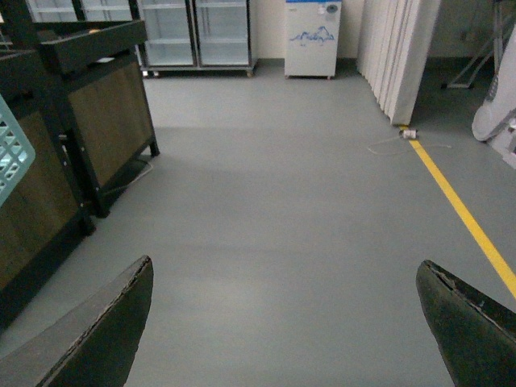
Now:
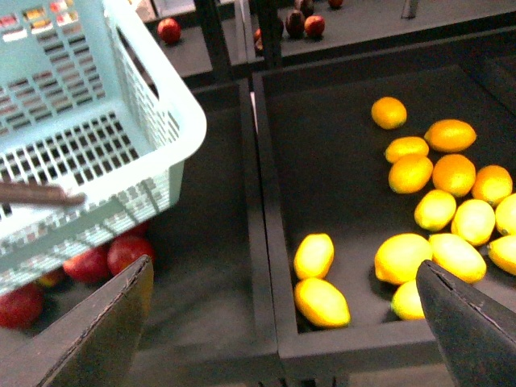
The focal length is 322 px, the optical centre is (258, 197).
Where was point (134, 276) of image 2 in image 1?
on the gripper
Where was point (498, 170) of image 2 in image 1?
out of view
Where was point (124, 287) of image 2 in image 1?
on the gripper
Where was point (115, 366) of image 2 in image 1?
on the gripper
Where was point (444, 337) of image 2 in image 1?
on the gripper
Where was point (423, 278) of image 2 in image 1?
on the gripper
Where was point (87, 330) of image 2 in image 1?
on the gripper
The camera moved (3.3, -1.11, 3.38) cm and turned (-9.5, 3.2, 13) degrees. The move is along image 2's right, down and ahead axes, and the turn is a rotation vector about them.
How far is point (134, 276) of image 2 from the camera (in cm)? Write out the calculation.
Match in image 1: it moves with the camera, so can't triangulate
Depth ~ 8.7 cm
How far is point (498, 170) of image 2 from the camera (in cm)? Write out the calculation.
Match in image 1: out of view, so can't triangulate
Depth ~ 54.4 cm
